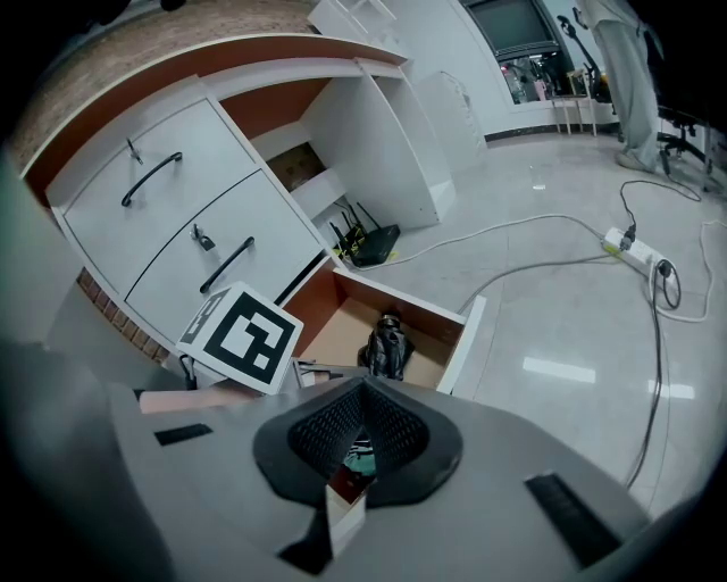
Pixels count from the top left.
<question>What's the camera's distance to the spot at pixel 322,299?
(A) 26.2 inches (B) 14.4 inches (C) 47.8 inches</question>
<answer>(B)</answer>
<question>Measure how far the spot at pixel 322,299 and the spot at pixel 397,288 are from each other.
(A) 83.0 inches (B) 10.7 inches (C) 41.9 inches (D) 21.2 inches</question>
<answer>(B)</answer>
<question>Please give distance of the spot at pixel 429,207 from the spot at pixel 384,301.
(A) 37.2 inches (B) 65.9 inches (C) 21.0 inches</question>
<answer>(C)</answer>
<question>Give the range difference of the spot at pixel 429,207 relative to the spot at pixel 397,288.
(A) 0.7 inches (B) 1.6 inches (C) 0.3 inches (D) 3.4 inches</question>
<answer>(D)</answer>
